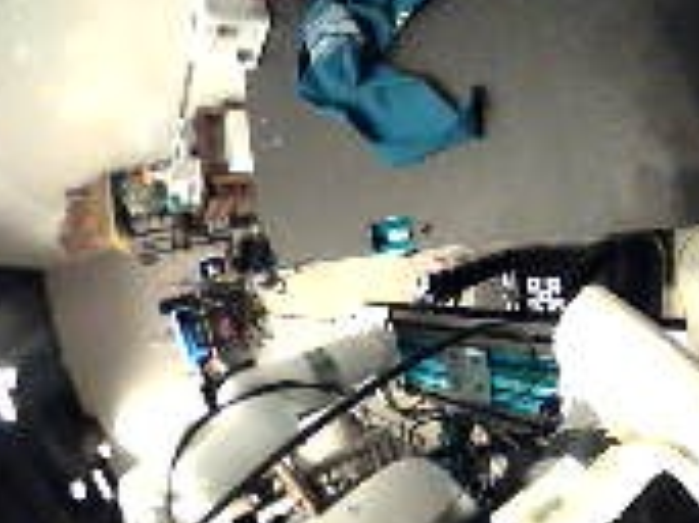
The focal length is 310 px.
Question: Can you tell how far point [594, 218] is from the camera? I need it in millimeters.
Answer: 195 mm.

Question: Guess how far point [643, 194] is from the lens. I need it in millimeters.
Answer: 158 mm.

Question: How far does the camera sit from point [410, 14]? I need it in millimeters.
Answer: 312 mm.

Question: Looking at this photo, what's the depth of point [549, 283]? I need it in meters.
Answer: 0.357 m.

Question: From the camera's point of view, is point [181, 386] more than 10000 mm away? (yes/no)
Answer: No.

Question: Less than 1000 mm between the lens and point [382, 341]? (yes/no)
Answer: Yes.

